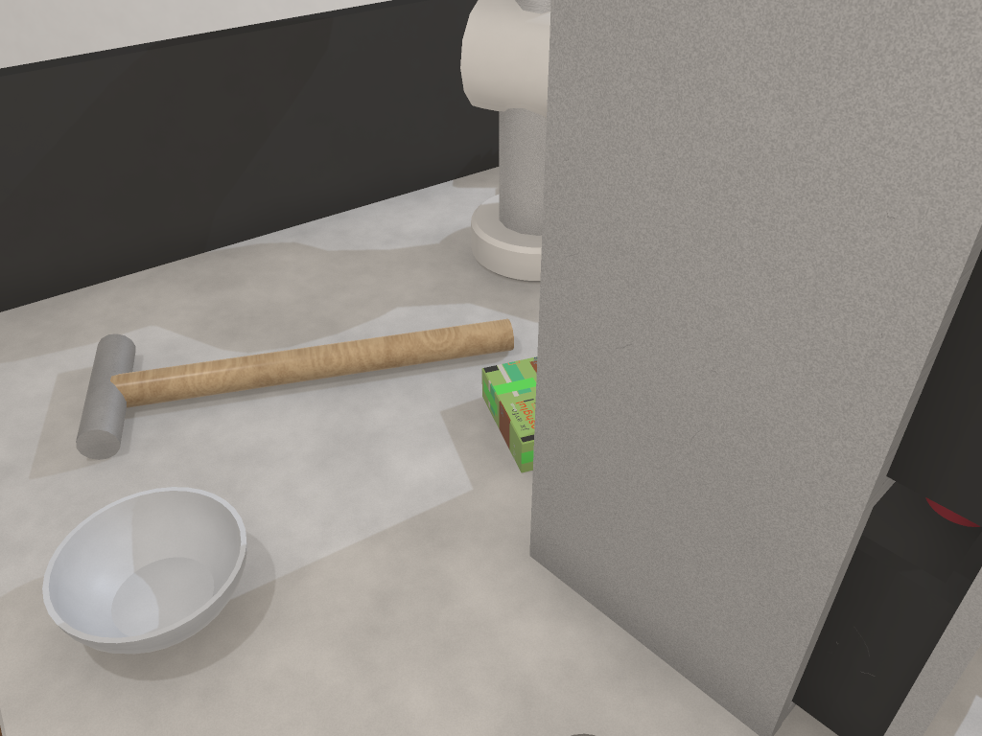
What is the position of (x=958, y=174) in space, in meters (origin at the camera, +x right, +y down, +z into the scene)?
(0.126, -0.052, 0.222)

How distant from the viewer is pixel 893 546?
473 mm

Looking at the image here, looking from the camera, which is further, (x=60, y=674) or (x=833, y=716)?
(x=60, y=674)

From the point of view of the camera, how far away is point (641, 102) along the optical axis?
286 millimetres

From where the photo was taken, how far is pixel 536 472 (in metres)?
0.442

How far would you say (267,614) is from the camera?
0.456 m

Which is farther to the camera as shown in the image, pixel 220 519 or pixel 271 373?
pixel 271 373

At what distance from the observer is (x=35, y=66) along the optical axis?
2.036ft

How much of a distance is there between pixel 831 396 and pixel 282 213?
2.036 ft

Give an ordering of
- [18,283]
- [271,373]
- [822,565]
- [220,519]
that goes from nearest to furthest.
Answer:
[822,565]
[220,519]
[271,373]
[18,283]

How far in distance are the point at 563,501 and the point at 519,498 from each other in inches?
3.61

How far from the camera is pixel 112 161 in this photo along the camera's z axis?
2.226 ft

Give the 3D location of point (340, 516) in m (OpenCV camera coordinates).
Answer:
(-0.094, 0.093, 0.513)

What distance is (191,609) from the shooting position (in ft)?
1.491

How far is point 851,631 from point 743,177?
20.7 centimetres

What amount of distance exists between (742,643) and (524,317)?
14.10 inches

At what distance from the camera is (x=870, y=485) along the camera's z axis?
0.944 ft

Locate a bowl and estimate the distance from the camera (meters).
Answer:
[147, 570], 0.475 meters
